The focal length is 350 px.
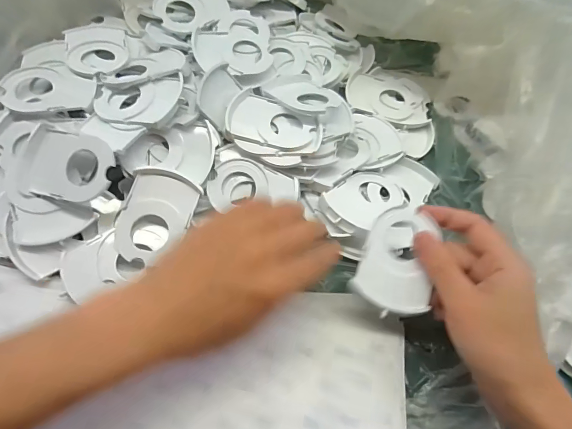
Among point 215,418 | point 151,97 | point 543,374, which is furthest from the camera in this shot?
point 151,97

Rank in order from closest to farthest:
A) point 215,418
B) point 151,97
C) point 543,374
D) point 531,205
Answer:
point 543,374
point 215,418
point 531,205
point 151,97

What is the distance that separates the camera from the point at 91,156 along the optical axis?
0.283 meters

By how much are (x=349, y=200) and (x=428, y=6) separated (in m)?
0.188

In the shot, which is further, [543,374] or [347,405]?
[347,405]

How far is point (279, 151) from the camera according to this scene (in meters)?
0.304

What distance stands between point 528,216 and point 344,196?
0.471ft

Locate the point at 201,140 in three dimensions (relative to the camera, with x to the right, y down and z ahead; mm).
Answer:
(-74, -65, 306)

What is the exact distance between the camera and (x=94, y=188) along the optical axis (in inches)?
10.65

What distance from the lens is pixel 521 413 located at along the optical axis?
207mm

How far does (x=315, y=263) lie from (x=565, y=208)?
0.195m

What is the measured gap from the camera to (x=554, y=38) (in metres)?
0.282

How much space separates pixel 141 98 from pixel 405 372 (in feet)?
1.023

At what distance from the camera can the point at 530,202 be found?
0.272 metres

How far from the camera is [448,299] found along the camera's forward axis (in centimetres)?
23.8

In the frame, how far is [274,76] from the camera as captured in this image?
0.356 meters

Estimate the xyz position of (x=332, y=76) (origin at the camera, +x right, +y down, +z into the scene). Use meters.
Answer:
(0.050, -0.148, 0.374)

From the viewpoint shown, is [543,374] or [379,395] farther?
[379,395]

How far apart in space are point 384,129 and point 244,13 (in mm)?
194

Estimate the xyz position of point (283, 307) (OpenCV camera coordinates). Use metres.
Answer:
(-0.001, 0.074, 0.282)

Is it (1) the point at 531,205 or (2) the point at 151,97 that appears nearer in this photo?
(1) the point at 531,205

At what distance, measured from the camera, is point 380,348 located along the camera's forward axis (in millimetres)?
272

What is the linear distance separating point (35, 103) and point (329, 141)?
10.25 inches
